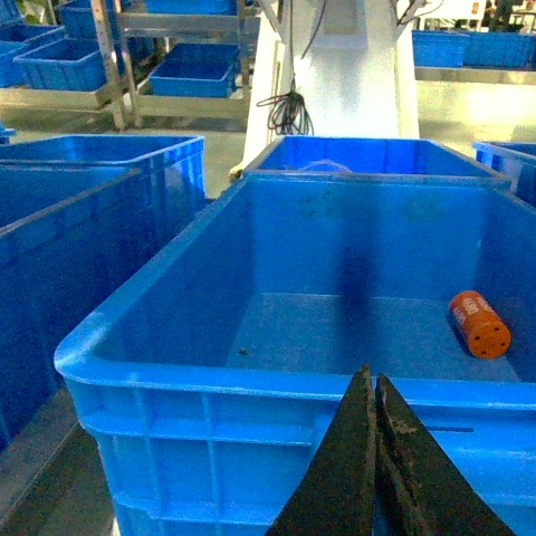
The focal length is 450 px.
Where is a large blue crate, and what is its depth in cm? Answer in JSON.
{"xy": [287, 386], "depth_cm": 16.6}
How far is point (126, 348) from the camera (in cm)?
22.2
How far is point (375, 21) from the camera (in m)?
1.139
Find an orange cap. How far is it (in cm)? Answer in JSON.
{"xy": [478, 324], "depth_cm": 47.1}
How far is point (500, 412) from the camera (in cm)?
17.2
